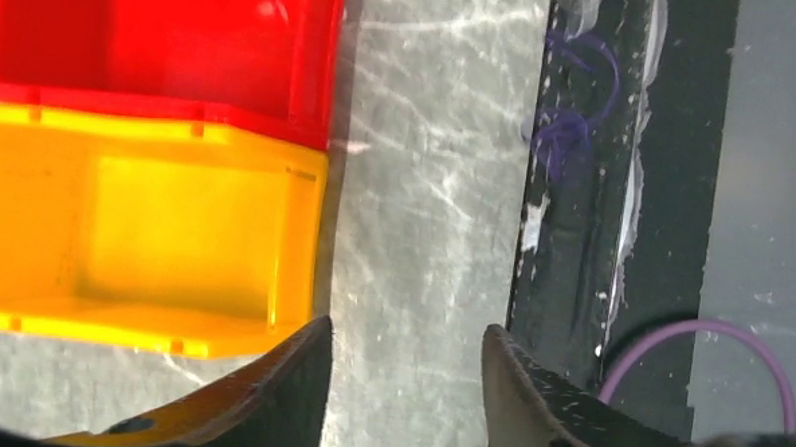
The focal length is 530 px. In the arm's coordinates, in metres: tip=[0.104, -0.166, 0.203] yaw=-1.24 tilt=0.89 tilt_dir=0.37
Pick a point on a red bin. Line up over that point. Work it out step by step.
Red bin: pixel (175, 27)
Where the gripper would land: (434, 302)
Gap right in the image ≈ -0.175 m
Gap up in the image ≈ 0.182 m
Image right, in the arm's axes = (cos(yaw), sin(yaw)) = (cos(-1.24), sin(-1.24)) = (0.325, -0.946)
Image up, in the arm's axes = (-sin(yaw), cos(yaw)) = (0.946, 0.325)
Move = gap right × image right + gap up × image up = -0.175 × (0.325, -0.946) + 0.182 × (0.946, 0.325) = (0.115, 0.225) m
Goal = tip + move = (0.104, -0.166) + (0.115, 0.225) = (0.219, 0.059) m
Distance to move = √(0.115² + 0.225²) = 0.253 m
Already lined up (within 0.02 m)? 0.253 ≥ 0.02, so no
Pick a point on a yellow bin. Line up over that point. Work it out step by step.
Yellow bin: pixel (148, 249)
Where the gripper would land: (434, 302)
Gap right in the image ≈ -0.193 m
Gap up in the image ≈ 0.033 m
Image right, in the arm's axes = (cos(yaw), sin(yaw)) = (cos(-1.24), sin(-1.24)) = (0.325, -0.946)
Image up, in the arm's axes = (-sin(yaw), cos(yaw)) = (0.946, 0.325)
Move = gap right × image right + gap up × image up = -0.193 × (0.325, -0.946) + 0.033 × (0.946, 0.325) = (-0.032, 0.193) m
Goal = tip + move = (0.104, -0.166) + (-0.032, 0.193) = (0.072, 0.027) m
Distance to move = √((-0.032)² + 0.193²) = 0.196 m
Already lined up (within 0.02 m)? 0.196 ≥ 0.02, so no
